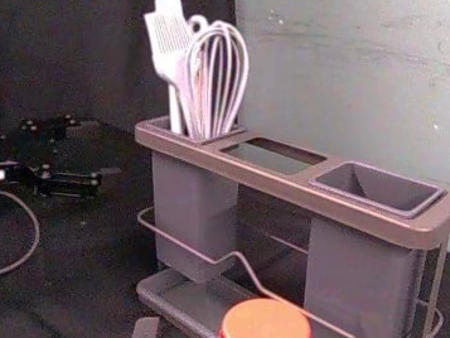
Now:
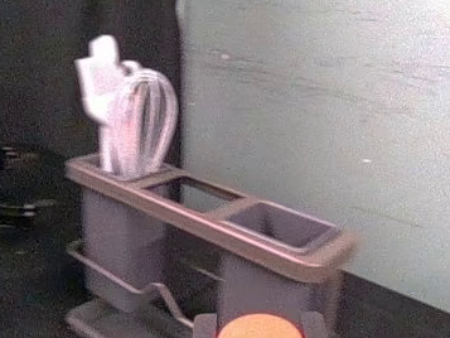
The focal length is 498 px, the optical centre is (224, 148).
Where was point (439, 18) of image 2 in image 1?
out of view
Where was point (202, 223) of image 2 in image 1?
[287, 185]
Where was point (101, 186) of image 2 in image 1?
[172, 148]
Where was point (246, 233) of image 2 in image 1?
[340, 195]
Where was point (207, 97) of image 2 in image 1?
[262, 65]
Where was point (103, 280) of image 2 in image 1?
[176, 249]
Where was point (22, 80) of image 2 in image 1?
[75, 51]
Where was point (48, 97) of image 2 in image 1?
[101, 69]
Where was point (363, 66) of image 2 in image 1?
[434, 24]
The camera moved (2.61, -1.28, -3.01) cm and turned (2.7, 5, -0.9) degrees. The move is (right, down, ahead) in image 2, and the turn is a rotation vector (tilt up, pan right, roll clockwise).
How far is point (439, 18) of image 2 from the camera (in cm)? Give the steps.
Same point in image 1: out of view, so can't triangulate
Depth ≈ 73.2 cm
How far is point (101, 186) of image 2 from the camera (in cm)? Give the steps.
Same point in image 1: (172, 148)
Lens distortion: small
Without the rotation = (172, 148) rotated by (-2.7, -5, 0.9) degrees = (127, 170)
Disparity in x = 127 − 101 = 26 px
Pixels from centre = 127 − 224 = -97 px
Depth = (focal length × move right − pixels from centre × move ahead) ÷ disparity = (498 × 2.61 − (-97) × (-3.01)) ÷ 26 = (1299.78 − 291.97) ÷ 26 = 1007.81 ÷ 26 = 38.8 cm
